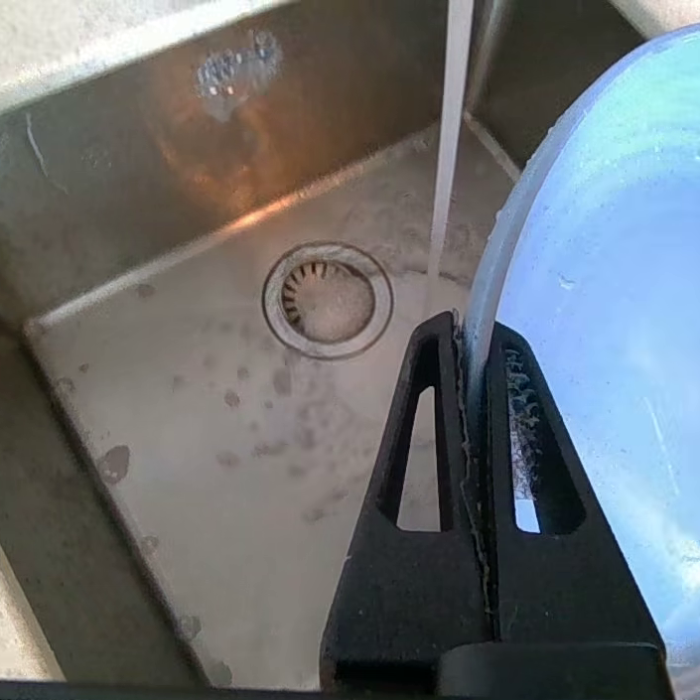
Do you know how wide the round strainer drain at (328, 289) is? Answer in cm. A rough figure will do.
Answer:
11 cm
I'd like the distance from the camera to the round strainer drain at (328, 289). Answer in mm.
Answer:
569 mm
